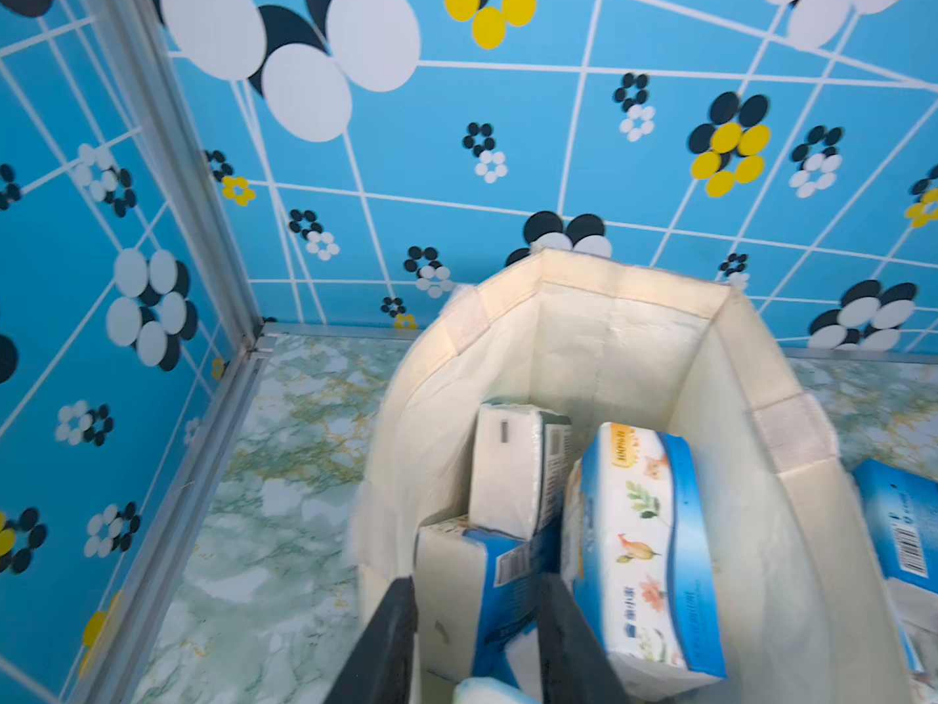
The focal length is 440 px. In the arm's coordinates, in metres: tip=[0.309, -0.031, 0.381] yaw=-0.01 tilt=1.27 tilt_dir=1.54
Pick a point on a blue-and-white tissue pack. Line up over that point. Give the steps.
Blue-and-white tissue pack: pixel (637, 569)
Going straight down, the gripper lands: below the picture
Gap right in the picture ≈ 0.108 m
Gap up in the picture ≈ 0.065 m
Picture right, in the arm's axes = (cos(yaw), sin(yaw)) = (cos(-0.01), sin(-0.01)) = (1.000, -0.010)
Picture up, in the arm's axes = (-sin(yaw), cos(yaw)) = (0.010, 1.000)
Move = gap right * picture right + gap up * picture up = 0.108 * (1.000, -0.010) + 0.065 * (0.010, 1.000) = (0.109, 0.064) m
Goal = tip + move = (0.309, -0.031) + (0.109, 0.064) = (0.418, 0.033) m
Distance to move = sqrt(0.109^2 + 0.064^2) = 0.126 m
Lined up already (within 0.02 m)? 0.126 >= 0.02, so no
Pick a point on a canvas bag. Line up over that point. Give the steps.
Canvas bag: pixel (589, 337)
Going straight down, the gripper lands: below the picture
Gap right in the picture ≈ 0.114 m
Gap up in the picture ≈ 0.241 m
Picture right, in the arm's axes = (cos(yaw), sin(yaw)) = (cos(-0.01), sin(-0.01)) = (1.000, -0.010)
Picture up, in the arm's axes = (-sin(yaw), cos(yaw)) = (0.010, 1.000)
Move = gap right * picture right + gap up * picture up = 0.114 * (1.000, -0.010) + 0.241 * (0.010, 1.000) = (0.116, 0.240) m
Goal = tip + move = (0.309, -0.031) + (0.116, 0.240) = (0.425, 0.209) m
Distance to move = sqrt(0.116^2 + 0.240^2) = 0.267 m
Lined up already (within 0.02 m)? 0.267 >= 0.02, so no
